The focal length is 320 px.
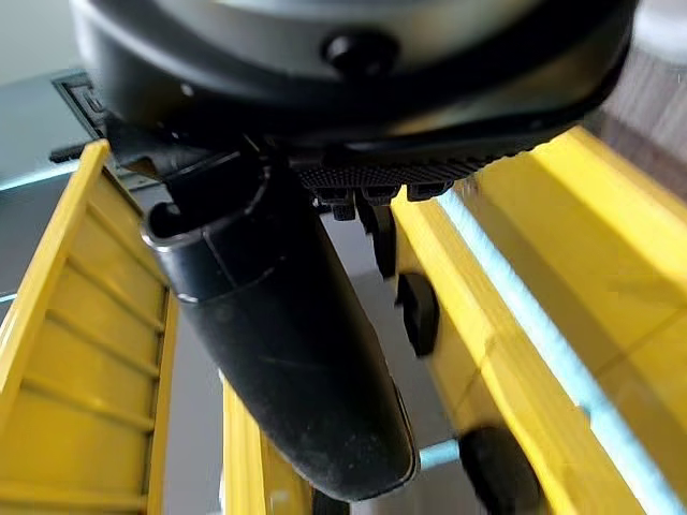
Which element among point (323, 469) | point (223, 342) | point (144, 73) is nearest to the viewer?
point (144, 73)

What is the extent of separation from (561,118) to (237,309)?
2.81 inches

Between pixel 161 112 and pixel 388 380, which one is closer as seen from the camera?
pixel 161 112

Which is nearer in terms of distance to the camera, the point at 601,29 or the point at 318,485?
the point at 601,29

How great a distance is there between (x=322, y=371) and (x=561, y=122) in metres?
0.07

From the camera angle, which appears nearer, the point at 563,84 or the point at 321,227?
the point at 563,84

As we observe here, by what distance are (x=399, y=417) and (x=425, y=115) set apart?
3.28 inches

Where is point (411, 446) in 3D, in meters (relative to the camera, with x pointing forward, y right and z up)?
(0.107, 0.023, -0.059)

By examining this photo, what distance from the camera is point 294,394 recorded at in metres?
0.07

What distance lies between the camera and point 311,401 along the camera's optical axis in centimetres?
7.5

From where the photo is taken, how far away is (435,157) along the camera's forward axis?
67mm

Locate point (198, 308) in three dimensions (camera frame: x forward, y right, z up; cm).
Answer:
(6.2, -2.8, -0.8)

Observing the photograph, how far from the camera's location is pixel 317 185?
0.08m

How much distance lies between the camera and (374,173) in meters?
0.07

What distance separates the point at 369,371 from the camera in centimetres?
8.3

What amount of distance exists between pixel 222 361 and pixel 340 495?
0.194 feet

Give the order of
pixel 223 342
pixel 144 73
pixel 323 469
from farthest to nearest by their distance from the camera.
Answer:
pixel 323 469, pixel 223 342, pixel 144 73

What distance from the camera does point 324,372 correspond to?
0.07 m

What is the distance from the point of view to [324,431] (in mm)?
80

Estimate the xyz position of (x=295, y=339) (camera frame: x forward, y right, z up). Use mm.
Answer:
(68, -10, -15)

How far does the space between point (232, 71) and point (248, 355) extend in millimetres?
51

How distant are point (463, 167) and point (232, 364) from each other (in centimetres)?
6.8

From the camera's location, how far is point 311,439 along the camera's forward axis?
0.264 feet
